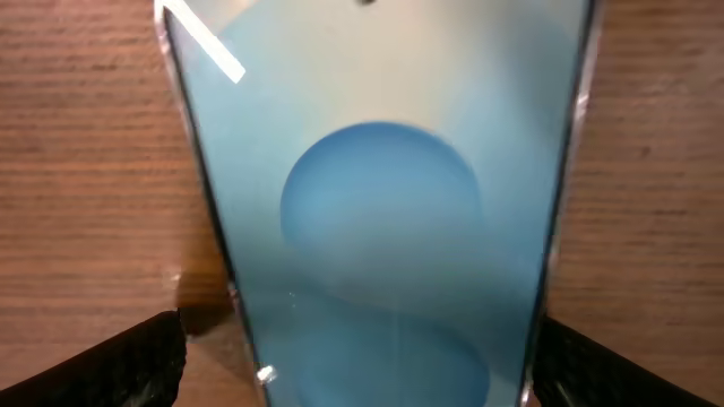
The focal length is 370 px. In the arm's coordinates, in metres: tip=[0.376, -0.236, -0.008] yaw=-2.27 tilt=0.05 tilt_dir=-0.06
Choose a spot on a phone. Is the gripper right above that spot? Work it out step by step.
Phone: at (382, 112)
Where the gripper would land: (359, 331)
Error right in the picture ~ 0.004 m
Error up in the picture ~ 0.057 m
Picture right, in the arm's axes = (cos(yaw), sin(yaw)) = (cos(-2.27), sin(-2.27)) = (-0.644, -0.765)
Picture up, in the arm's axes = (-sin(yaw), cos(yaw)) = (0.765, -0.644)
Move = error right * picture right + error up * picture up = 0.004 * (-0.644, -0.765) + 0.057 * (0.765, -0.644) = (0.041, -0.040) m
New position = tip + move = (0.376, -0.236) + (0.041, -0.040) = (0.417, -0.276) m
Distance to move = sqrt(0.041**2 + (-0.040)**2) = 0.057 m
Lined up (within 0.02 m)? 0.057 >= 0.02, so no
